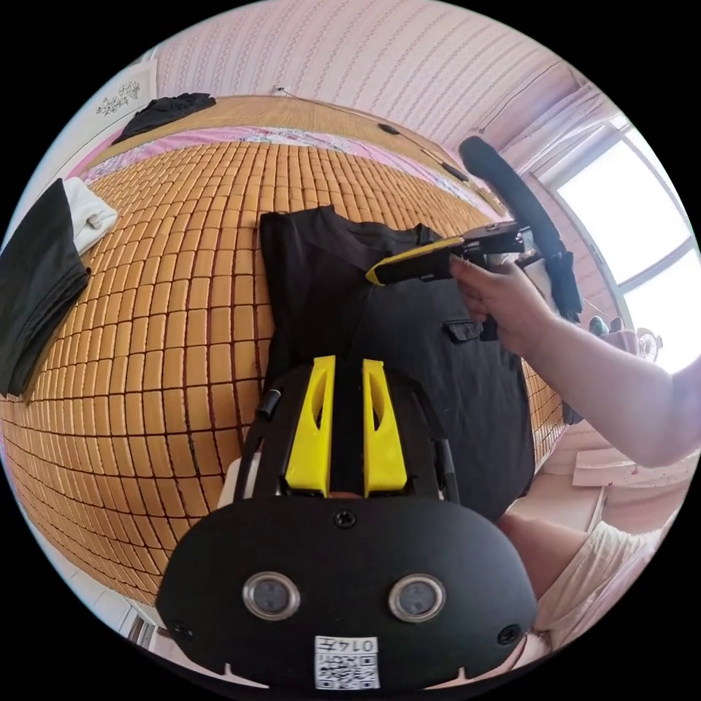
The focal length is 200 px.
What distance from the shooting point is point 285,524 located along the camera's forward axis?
42mm

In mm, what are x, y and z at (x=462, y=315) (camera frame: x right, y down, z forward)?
(168, -64, 289)

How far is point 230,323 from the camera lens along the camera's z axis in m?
0.17

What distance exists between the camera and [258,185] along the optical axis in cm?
22.8

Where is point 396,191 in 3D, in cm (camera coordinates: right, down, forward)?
(9.2, -35.5, 35.0)

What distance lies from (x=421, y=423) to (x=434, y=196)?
0.61 metres

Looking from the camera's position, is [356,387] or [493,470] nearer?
[356,387]

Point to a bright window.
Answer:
(627, 211)

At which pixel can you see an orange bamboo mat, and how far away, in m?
[182, 292], 0.154 m

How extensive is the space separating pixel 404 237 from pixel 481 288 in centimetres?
20.1

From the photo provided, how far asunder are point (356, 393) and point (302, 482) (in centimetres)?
13.5

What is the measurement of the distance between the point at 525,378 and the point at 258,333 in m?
0.47

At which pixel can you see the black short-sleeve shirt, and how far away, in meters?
(439, 380), 0.235 meters

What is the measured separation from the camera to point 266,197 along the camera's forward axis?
0.23m

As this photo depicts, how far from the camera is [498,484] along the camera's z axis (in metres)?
0.23

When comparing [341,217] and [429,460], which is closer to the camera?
[429,460]

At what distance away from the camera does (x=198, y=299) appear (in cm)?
15.9

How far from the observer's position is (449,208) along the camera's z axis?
43.3cm

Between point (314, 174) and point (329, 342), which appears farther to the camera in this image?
point (314, 174)

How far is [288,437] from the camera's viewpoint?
0.236 feet
